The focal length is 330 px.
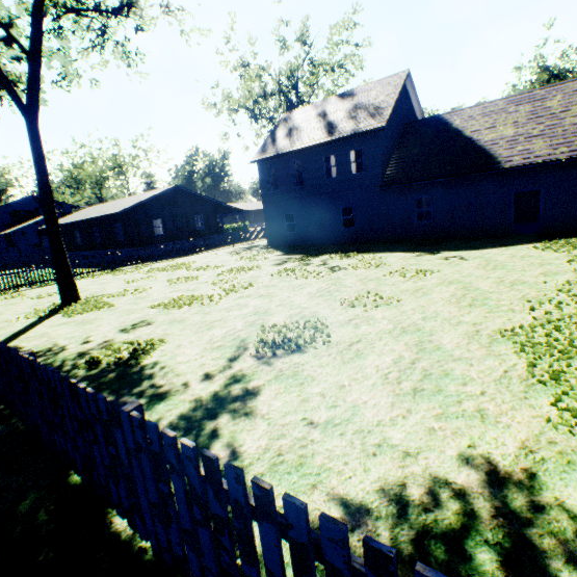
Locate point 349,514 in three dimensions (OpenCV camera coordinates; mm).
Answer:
(513, 1887, 2901)

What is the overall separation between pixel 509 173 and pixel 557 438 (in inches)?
685

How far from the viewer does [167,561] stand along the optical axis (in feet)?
8.56

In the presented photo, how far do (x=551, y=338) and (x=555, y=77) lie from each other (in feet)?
170

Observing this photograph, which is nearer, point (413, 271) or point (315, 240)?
point (413, 271)

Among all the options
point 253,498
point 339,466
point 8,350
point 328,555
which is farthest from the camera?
point 8,350

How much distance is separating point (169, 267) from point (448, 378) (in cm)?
1964

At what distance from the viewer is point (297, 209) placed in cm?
2497

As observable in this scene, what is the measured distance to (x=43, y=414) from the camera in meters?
4.00

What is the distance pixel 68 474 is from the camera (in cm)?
380

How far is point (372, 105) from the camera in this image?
21785 millimetres

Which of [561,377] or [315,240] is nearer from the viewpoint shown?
[561,377]

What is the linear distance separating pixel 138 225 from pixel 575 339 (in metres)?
32.4

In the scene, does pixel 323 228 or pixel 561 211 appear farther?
pixel 323 228

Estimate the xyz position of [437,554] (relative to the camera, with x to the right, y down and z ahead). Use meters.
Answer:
(1.07, 1.91, 2.50)

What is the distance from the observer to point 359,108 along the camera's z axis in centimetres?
2249

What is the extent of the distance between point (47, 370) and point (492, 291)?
357 inches

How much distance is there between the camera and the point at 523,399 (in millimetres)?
4084

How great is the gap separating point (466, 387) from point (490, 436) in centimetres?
97

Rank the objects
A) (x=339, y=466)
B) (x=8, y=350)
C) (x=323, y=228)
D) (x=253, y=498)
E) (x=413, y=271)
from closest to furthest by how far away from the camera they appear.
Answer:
(x=253, y=498) → (x=339, y=466) → (x=8, y=350) → (x=413, y=271) → (x=323, y=228)

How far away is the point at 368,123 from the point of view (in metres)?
20.5

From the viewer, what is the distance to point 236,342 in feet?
23.3

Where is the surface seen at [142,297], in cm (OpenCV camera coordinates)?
(-571, 33, 1304)
